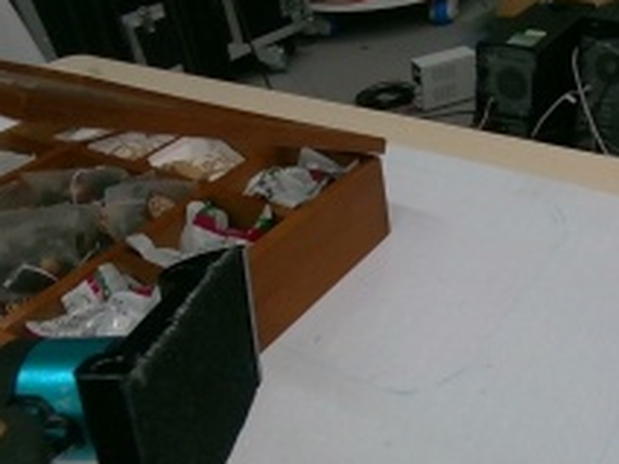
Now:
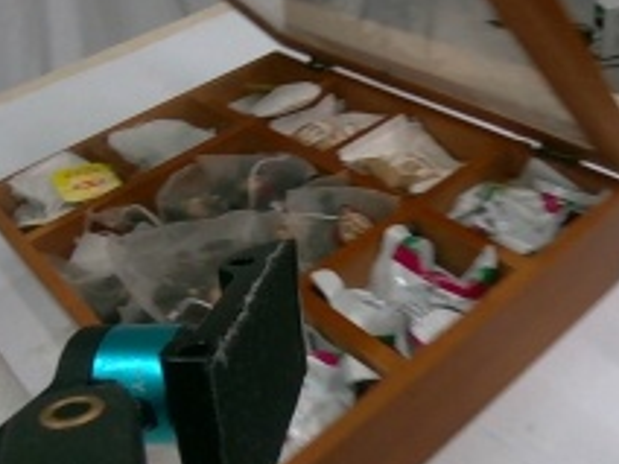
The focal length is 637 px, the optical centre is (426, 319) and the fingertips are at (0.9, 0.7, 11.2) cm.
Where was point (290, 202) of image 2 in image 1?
[107, 197]
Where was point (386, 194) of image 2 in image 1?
[186, 181]
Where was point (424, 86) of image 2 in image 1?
[214, 105]
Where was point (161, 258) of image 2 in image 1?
out of view
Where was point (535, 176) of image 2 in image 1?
[307, 160]
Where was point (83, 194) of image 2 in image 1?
out of view
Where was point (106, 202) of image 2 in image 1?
out of view
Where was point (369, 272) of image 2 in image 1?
[179, 238]
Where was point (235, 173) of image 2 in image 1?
[57, 183]
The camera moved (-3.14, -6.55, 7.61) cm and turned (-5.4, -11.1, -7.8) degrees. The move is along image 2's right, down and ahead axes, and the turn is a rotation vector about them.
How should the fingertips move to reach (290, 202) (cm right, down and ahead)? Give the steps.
Same point in image 1: (107, 197)
Lens distortion: small
Corrected for the turn = (107, 197) rotated by (5.4, 11.1, 7.8) degrees = (265, 112)
Shift in y = 112 − 202 = -90 px
Pixels from centre = 112 − 319 = -207 px
Depth = (focal length × move down − pixels from centre × move ahead) / shift = (637 × (-6.55) − (-207) × 7.61) / (-90) = (-4172.35 − (-1575.27)) / (-90) = -2597.08 / (-90) = 28.9 cm
Right of the camera = (x − centre x) × depth / focal length = (290 − 426) × 28.9 / 637 = -6.2 cm
Down from the camera = (y − centre y) × depth / focal length = (202 − 319) × 28.9 / 637 = -5.3 cm
Offset = (right, down, depth) − fingertips = (-6.2, -5.3, 28.9) − (0.9, 0.7, 11.2) = (-7.1, -6.0, 17.7) cm
Would the fingertips close on that exact spot? no
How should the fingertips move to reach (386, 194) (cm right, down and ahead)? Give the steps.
Same point in image 1: (186, 181)
Lens distortion: small
Corrected for the turn = (186, 181) rotated by (5.4, 11.1, 7.8) degrees = (338, 102)
Shift in y = 102 − 194 = -92 px
Pixels from centre = 102 − 319 = -217 px
Depth = (focal length × move down − pixels from centre × move ahead) / shift = (637 × (-6.55) − (-217) × 7.61) / (-92) = (-4172.35 − (-1651.37)) / (-92) = -2520.98 / (-92) = 27.4 cm
Right of the camera = (x − centre x) × depth / focal length = (386 − 426) × 27.4 / 637 = -1.7 cm
Down from the camera = (y − centre y) × depth / focal length = (194 − 319) × 27.4 / 637 = -5.4 cm
Offset = (right, down, depth) − fingertips = (-1.7, -5.4, 27.4) − (0.9, 0.7, 11.2) = (-2.6, -6.1, 16.2) cm
Would the fingertips close on that exact spot? no
